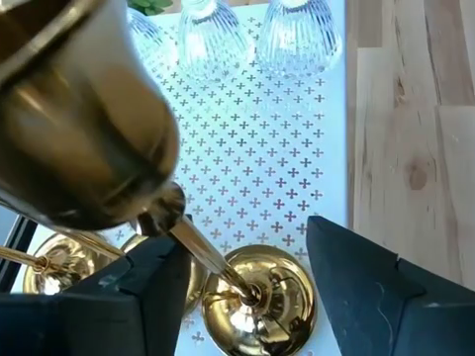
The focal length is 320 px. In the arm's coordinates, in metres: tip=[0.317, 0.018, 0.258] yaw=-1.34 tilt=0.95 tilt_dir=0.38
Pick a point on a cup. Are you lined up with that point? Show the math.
Cup: pixel (43, 118)
Going straight down, the gripper lands at: (275, 302)
Gap right in the picture ≈ -0.020 m
Gap up in the picture ≈ -0.014 m, after correcting for the viewing angle (in raw pixels, the point is above the landing spot)
Picture right, in the arm's axes = (cos(yaw), sin(yaw)) = (cos(-1.34), sin(-1.34)) = (0.229, -0.973)
Picture up, in the arm's axes = (-sin(yaw), cos(yaw)) = (0.973, 0.229)
Move = gap right × picture right + gap up × picture up = -0.020 × (0.229, -0.973) + (-0.014) × (0.973, 0.229) = (-0.018, 0.016) m
New position = tip + move = (0.317, 0.018) + (-0.018, 0.016) = (0.299, 0.034) m
Length of the move = √((-0.018)² + 0.016²) = 0.024 m
Lined up (within 0.02 m)? 0.024 ≥ 0.02, so no
